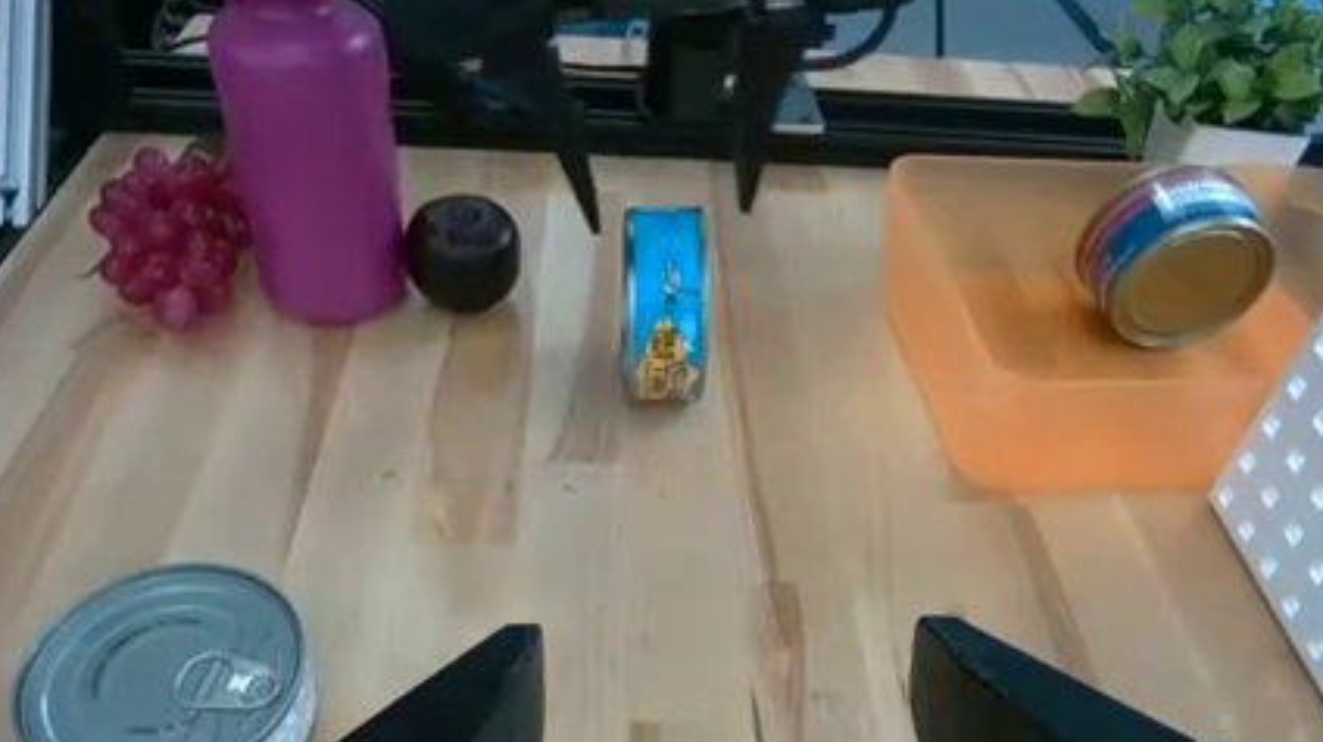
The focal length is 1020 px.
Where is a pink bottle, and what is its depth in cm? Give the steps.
Pixel: (294, 42)
Edge pixels: (230, 141), (391, 128)
Span in the image = sqrt((391 - 230)**2 + (141 - 128)**2) = 162 px
Physical span ~ 6.8 cm
Depth = focal length * physical span / span in the image = 1020 * 6.8 / 162 = 42.8 cm
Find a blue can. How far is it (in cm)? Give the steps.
Pixel: (663, 229)
Edge pixels: (664, 210), (664, 400)
Span in the image = 400 - 210 = 190 px
Physical span ~ 8.0 cm
Depth = focal length * physical span / span in the image = 1020 * 8.0 / 190 = 42.9 cm
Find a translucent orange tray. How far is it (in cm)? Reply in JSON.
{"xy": [1071, 413], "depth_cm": 40.7}
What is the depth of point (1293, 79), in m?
0.520
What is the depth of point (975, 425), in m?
0.429
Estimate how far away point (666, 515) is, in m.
0.420
